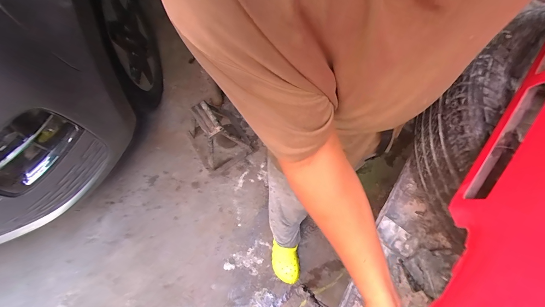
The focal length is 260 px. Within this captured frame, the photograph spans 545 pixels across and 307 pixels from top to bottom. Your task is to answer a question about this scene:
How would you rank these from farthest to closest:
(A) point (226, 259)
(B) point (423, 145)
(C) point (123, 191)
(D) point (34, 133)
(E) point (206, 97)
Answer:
(E) point (206, 97) > (C) point (123, 191) > (A) point (226, 259) > (D) point (34, 133) > (B) point (423, 145)

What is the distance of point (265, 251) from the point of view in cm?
124.9

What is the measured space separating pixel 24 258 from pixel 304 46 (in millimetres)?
1484

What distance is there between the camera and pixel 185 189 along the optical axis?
1.355 meters

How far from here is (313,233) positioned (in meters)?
1.290

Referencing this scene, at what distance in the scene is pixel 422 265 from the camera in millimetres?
579

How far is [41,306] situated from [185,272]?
2.003 ft

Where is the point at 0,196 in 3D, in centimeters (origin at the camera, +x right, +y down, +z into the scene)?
(-82.2, 13.0, 77.3)

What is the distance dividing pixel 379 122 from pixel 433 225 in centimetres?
35.9

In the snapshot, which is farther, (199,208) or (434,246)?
(199,208)

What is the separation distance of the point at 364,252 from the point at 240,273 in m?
0.986

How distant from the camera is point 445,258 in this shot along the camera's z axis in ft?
1.880

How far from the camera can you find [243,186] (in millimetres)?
1368

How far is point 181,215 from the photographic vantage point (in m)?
1.301

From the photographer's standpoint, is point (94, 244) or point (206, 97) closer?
point (94, 244)

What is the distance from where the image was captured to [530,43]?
53.2cm

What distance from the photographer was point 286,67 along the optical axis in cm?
21.2

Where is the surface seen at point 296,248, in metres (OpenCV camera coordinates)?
(0.109, 0.439, 1.185)

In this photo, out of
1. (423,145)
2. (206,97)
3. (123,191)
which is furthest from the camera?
(206,97)

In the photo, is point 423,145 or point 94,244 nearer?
point 423,145

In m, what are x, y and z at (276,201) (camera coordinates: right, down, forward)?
(0.014, 0.151, 0.804)

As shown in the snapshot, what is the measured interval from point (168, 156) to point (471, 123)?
135.6 centimetres

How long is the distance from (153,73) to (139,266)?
103.2cm
